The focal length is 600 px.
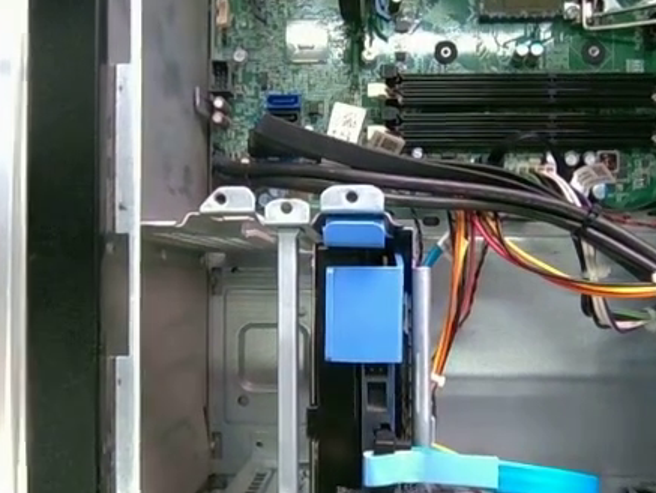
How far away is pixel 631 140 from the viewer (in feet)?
0.953

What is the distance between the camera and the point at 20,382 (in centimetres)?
33.1

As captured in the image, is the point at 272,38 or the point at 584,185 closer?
the point at 584,185

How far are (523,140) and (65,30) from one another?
0.212 meters

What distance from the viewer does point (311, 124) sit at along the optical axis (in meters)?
0.307

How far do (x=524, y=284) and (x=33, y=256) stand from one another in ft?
0.794

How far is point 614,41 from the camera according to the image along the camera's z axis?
0.299m

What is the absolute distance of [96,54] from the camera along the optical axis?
0.153 m

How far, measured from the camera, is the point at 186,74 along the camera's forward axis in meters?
0.275

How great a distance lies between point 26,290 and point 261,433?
189mm

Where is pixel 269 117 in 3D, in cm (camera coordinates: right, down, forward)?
(-2.4, -5.2, 24.6)

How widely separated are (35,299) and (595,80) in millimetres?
269

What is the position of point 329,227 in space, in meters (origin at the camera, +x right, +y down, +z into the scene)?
(0.001, -0.005, 0.160)

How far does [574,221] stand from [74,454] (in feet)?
0.643

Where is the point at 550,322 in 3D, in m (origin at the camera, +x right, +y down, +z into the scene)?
(0.119, 0.041, 0.311)

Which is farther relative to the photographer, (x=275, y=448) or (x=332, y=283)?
(x=275, y=448)

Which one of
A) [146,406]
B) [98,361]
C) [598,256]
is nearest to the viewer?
[98,361]

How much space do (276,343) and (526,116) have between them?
172mm

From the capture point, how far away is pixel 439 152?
0.299 m

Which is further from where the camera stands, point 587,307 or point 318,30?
point 318,30

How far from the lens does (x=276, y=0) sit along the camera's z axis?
31.3cm

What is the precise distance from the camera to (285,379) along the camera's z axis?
16.5 cm

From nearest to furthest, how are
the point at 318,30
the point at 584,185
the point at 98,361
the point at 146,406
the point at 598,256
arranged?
1. the point at 98,361
2. the point at 146,406
3. the point at 598,256
4. the point at 584,185
5. the point at 318,30
